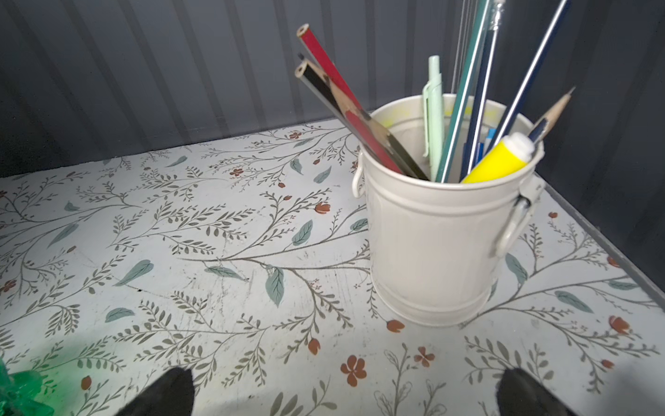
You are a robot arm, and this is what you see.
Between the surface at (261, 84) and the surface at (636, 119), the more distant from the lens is the surface at (261, 84).
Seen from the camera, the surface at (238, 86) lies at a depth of 43.8 cm.
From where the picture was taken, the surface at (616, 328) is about 19.4 cm away.
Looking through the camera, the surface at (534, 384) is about 7.9 cm away.
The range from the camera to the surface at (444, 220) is 15.3 cm.
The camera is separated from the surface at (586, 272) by 22.5 cm.
